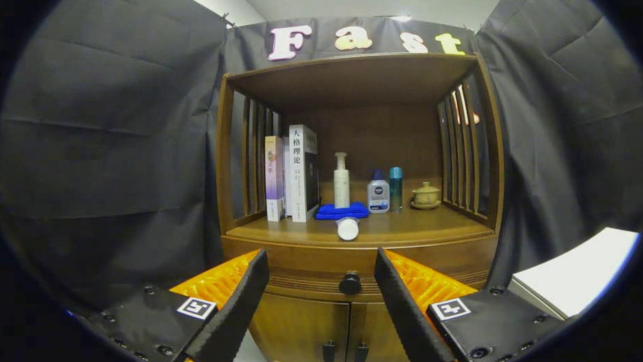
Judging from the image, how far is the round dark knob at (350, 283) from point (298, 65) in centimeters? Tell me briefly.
approx 50.3 cm

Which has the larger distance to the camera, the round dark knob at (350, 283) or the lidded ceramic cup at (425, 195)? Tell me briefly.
The lidded ceramic cup is the farther one.

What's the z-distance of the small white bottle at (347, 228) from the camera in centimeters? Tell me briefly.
Maybe 43.1 cm.

